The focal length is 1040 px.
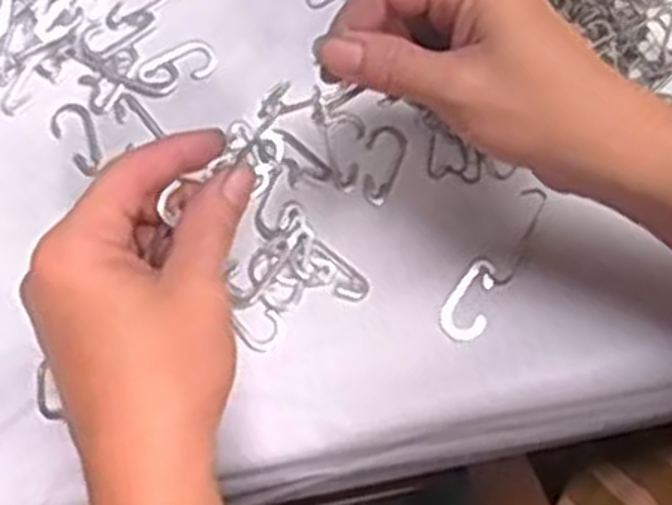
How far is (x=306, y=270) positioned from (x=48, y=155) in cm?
13.1

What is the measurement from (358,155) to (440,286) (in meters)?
0.071

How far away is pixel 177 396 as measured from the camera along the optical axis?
332mm

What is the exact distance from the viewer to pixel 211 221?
0.368 meters

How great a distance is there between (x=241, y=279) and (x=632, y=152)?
0.181m

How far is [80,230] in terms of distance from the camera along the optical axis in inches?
13.41

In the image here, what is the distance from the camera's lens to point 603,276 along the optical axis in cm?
44.4

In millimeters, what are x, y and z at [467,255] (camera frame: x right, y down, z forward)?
(57, 1, 452)

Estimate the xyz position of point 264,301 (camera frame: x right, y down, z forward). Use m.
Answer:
(-0.031, 0.021, 0.451)

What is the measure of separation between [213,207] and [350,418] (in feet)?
0.383

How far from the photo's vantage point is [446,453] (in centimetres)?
44.6

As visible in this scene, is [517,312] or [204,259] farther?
[517,312]

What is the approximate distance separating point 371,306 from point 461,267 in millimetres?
42

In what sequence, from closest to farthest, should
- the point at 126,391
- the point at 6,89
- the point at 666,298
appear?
the point at 126,391 < the point at 666,298 < the point at 6,89

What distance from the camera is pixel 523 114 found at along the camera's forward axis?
0.352 m

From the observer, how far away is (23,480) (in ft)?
1.470

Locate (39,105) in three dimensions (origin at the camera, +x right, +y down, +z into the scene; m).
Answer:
(-0.138, -0.068, 0.482)

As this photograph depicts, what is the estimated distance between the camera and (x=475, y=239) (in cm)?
45.2

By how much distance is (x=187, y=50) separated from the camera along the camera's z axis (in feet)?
1.599

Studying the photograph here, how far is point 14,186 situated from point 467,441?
9.05 inches

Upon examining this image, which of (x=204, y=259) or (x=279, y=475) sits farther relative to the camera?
(x=279, y=475)

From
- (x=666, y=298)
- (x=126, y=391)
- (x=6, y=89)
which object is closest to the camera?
(x=126, y=391)

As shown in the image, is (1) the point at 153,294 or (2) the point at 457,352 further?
(2) the point at 457,352
